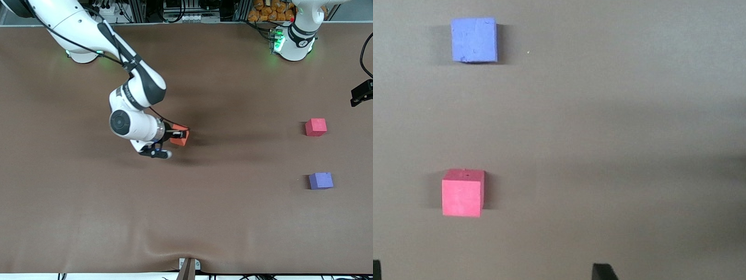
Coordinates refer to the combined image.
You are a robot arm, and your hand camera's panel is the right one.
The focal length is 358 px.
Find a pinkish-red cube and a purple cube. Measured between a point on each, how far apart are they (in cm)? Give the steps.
Pinkish-red cube: pixel (462, 193), depth ≈ 55.2 cm
Purple cube: pixel (474, 41), depth ≈ 50.1 cm
Offset across the image ≈ 22.2 cm
Depth offset = 55.2 − 50.1 = 5.1 cm
Total distance = √(offset across the image² + depth offset²) = √(22.2² + 5.1²) = 22.8 cm
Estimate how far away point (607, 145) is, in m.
0.587
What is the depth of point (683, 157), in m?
0.589
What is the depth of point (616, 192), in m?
0.605
